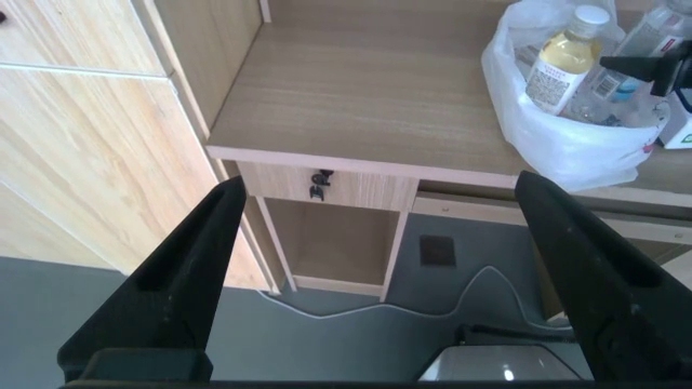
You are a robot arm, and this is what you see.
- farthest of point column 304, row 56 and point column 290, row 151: point column 304, row 56
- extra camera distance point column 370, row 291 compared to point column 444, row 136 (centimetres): 50.9
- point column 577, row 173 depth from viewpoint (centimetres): 40.5
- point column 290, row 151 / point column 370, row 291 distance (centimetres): 63.1
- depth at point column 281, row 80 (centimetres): 56.6
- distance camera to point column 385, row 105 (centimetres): 53.5
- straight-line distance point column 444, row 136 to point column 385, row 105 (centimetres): 10.1
